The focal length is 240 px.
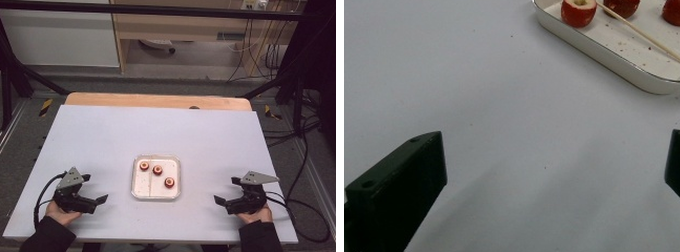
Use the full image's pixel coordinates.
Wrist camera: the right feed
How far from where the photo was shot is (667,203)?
0.376 feet

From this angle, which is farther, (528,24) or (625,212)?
(528,24)

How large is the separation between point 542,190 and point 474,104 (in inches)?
2.74

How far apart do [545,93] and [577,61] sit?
1.73 inches

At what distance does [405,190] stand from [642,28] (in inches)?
8.82

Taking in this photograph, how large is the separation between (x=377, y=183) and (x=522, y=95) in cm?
11.1

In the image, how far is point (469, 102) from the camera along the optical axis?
0.154 metres

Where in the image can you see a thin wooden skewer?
(649,39)

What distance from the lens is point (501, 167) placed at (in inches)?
5.00

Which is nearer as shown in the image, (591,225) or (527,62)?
(591,225)

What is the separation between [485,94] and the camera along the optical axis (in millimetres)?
157

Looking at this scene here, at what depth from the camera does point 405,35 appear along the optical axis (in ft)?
0.637

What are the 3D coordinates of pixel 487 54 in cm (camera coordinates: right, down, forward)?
(-1.8, -5.4, 18.1)

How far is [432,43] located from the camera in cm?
18.9

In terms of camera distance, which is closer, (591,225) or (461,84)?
(591,225)

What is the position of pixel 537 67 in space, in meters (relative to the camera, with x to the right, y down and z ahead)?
(0.019, -0.044, 0.174)

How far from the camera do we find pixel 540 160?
0.129 metres

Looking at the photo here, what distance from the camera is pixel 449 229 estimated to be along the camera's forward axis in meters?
0.109
